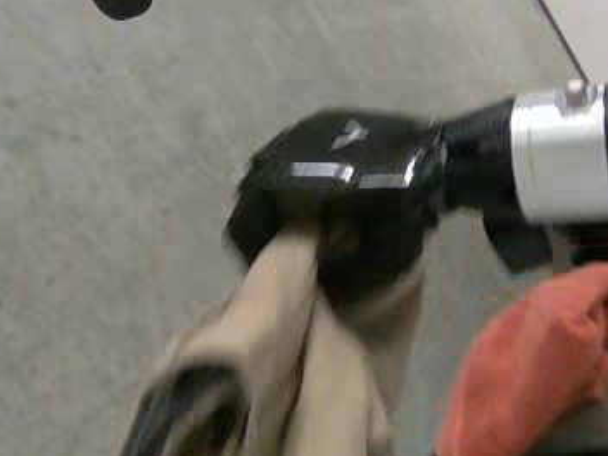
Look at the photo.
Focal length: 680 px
Need depth of the spot at pixel (x=446, y=356) from the camera. (in m) Just the number.
1.21
Checking: how far is the spot at pixel (x=320, y=35) from my camera right now? (in m) Just the number.
1.31
camera to the spot at pixel (x=163, y=63) distance pls
(in m) Just the number.
1.00
Checking: how far is the spot at pixel (x=482, y=21) from my camera right now? (in m) Just the number.
1.96
How far does the camera sit from the spot at pixel (x=0, y=429)? (in m) Just the number.
0.69
